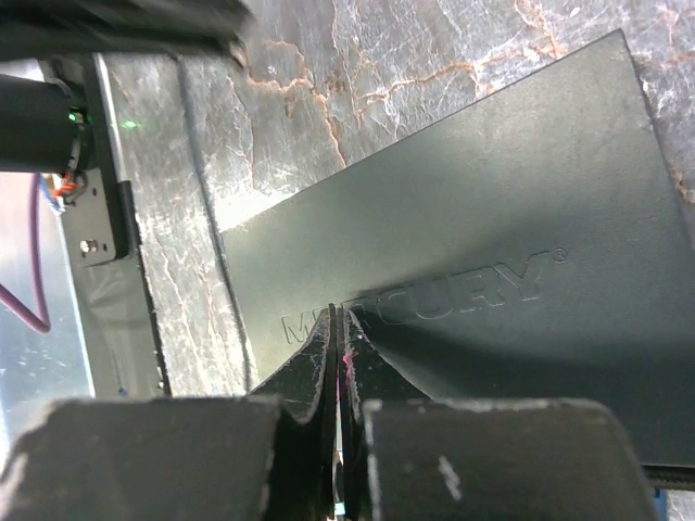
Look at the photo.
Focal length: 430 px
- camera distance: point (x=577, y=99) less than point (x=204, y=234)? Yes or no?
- yes
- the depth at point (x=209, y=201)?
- 23.5 cm
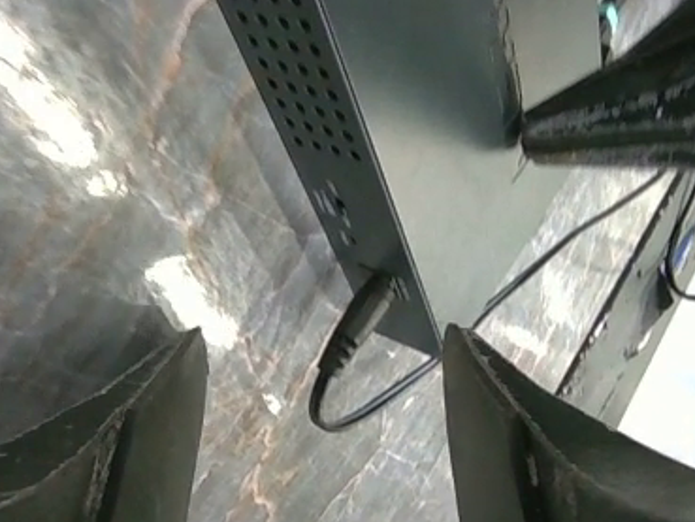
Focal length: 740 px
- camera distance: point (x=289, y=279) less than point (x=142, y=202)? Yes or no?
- no
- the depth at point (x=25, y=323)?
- 12.1 cm
